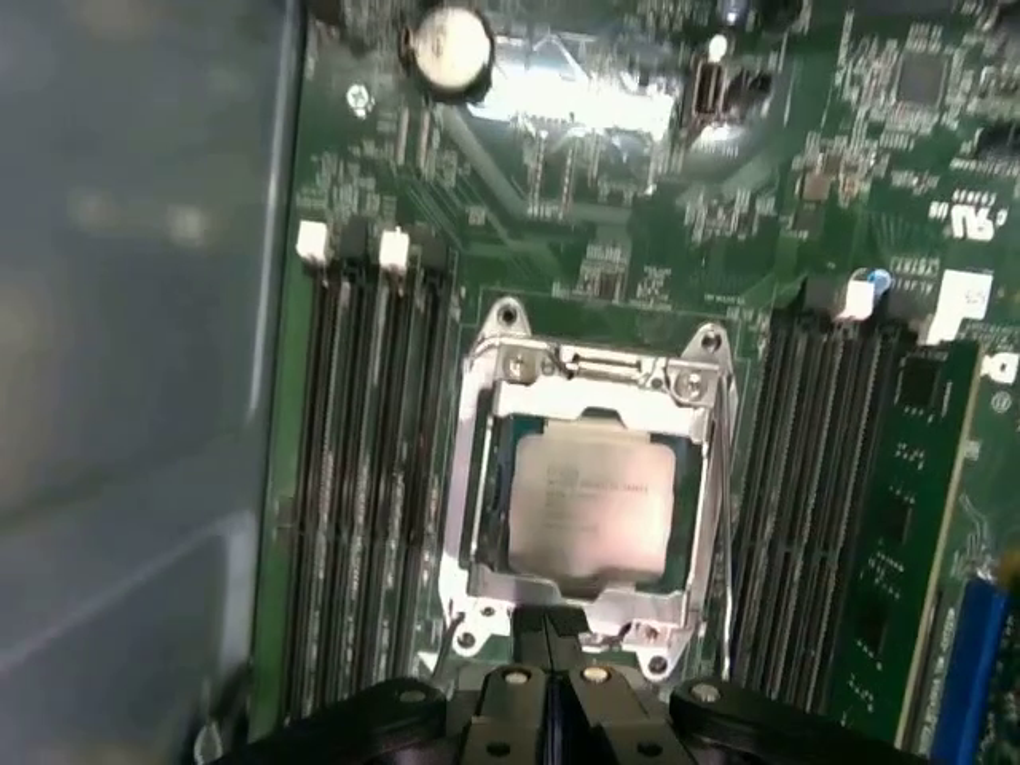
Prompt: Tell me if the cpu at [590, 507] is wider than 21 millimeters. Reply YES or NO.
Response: YES

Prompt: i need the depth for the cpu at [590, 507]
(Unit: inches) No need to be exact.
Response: I'd say 7 inches.

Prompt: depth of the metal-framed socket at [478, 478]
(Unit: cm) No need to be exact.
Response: 18 centimeters from the camera.

